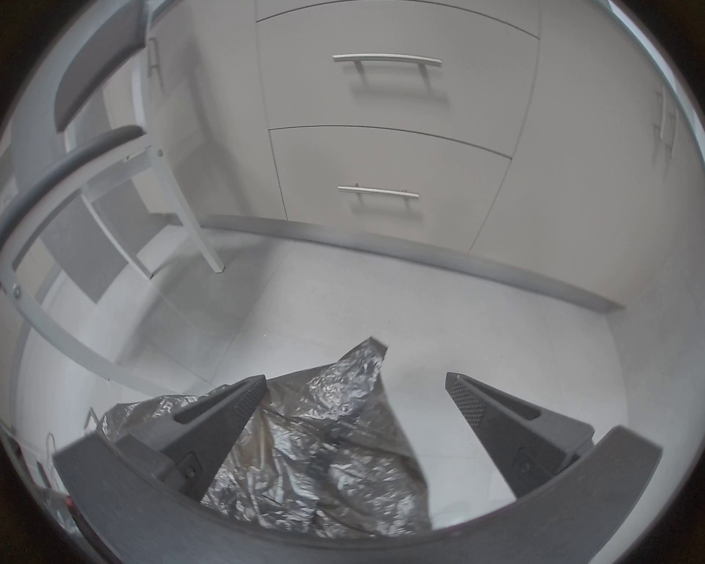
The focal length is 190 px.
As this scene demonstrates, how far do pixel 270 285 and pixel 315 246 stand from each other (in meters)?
0.19

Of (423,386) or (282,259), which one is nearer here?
(423,386)

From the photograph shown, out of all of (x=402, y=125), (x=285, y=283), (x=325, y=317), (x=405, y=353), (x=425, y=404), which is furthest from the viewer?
(x=285, y=283)

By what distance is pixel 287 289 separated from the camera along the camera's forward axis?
469mm

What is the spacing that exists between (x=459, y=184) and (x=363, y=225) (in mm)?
220

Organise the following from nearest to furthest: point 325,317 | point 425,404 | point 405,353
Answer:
1. point 425,404
2. point 405,353
3. point 325,317

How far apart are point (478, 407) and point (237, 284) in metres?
0.56

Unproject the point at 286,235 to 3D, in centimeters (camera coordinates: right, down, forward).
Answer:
(-21.5, -15.4, 59.7)

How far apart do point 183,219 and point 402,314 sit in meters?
0.57

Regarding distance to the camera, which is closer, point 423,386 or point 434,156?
point 434,156

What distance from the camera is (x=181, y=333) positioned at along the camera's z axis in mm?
370

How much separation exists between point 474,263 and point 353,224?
352 millimetres

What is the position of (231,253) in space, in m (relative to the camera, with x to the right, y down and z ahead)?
(-0.398, -0.097, 0.558)

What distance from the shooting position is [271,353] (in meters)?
0.36

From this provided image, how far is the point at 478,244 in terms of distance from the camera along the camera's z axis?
0.37m

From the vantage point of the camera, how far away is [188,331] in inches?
14.83

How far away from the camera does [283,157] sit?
337 millimetres

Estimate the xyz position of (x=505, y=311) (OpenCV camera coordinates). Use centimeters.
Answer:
(41.7, 7.7, 43.0)

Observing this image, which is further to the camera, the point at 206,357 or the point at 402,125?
the point at 206,357

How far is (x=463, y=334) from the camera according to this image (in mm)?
392

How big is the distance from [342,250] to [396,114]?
38.3 cm

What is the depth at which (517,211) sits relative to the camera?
0.940ft

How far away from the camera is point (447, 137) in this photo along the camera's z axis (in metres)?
0.24
